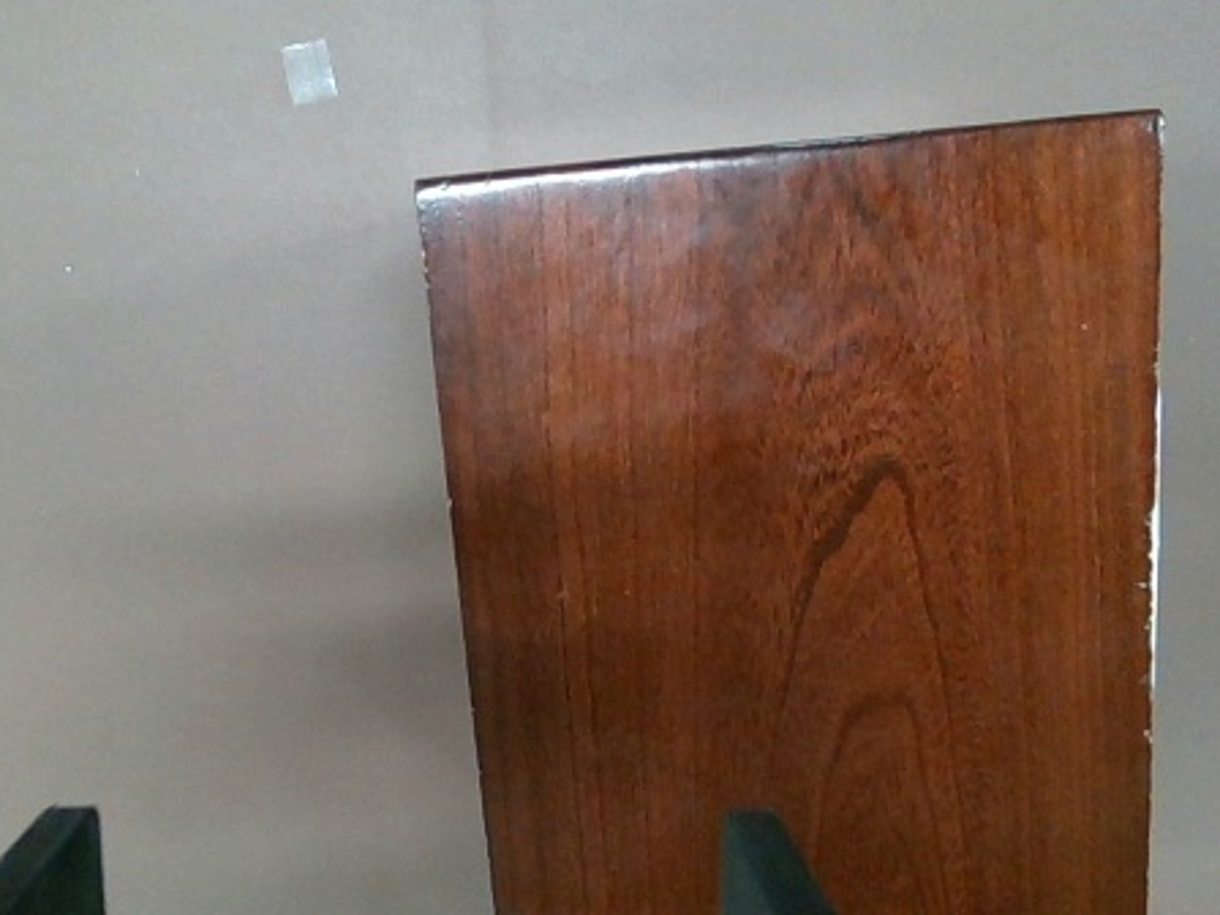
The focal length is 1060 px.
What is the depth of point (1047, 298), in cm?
36.5
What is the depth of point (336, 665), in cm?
60.9
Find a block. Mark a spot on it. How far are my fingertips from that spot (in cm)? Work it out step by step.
Where the fingertips would meet: pixel (413, 851), depth ≈ 16.4 cm
Block: pixel (801, 412), depth ≈ 37.2 cm
Forward = object depth - fingertip depth = 37.2 - 16.4 = 20.8 cm
Right of the fingertips ≈ 12.4 cm
Down from the fingertips ≈ -7.7 cm
Total distance = sqrt(forward^2 + right^2 + down^2) = sqrt(20.8^2 + 12.4^2 + (-7.7)^2) = 25.4 cm
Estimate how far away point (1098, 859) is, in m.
0.40
